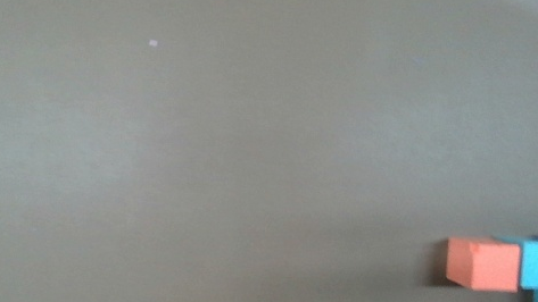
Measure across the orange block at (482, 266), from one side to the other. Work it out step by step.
Actual size: about 6.6 cm
Edge pixels: (482, 290), (484, 239)
Size in pixels = sqrt((484 - 482)^2 + (290 - 239)^2) = 51 px
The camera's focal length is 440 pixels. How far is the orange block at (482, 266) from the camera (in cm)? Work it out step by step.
Distance = focal length * actual size / size in pixels = 440 * 6.6 / 51 = 56.9 cm
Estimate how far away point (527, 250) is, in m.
0.57
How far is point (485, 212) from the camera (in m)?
0.62
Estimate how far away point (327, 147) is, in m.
0.61
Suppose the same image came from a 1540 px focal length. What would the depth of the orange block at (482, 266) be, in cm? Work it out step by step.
Distance = focal length * actual size / size in pixels = 1540 * 6.6 / 51 = 199.3 cm
